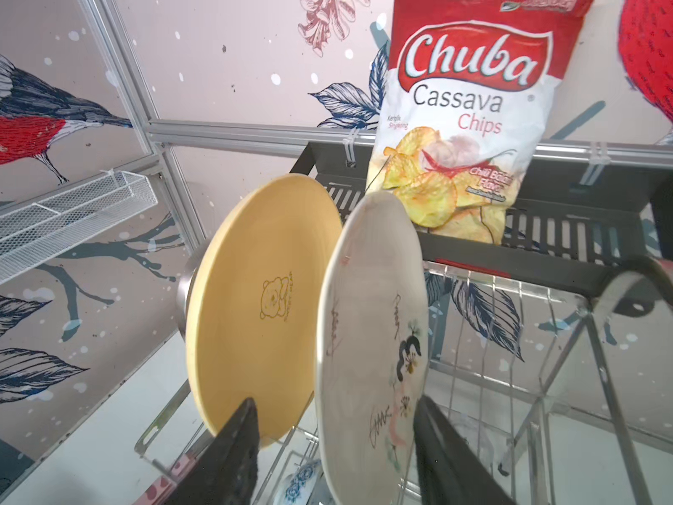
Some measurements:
What's the camera depth reading for the spot at pixel 435,399?
53.7cm
What's the camera depth reading for the cream plate at 371,333?
21.2cm
What's the camera depth reading for the spot at pixel 430,119?
28.9cm
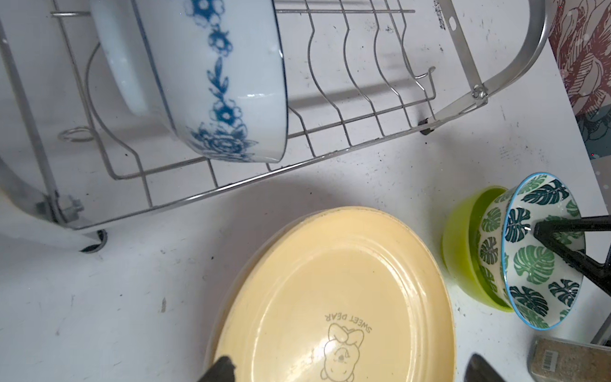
What's the camera depth reading for the spot at pixel 37,286?
19.6cm
What's the camera depth reading for the lime green bowl at 464,236?
26.7cm
What's the camera depth reading for the spot at pixel 598,115?
52.1cm
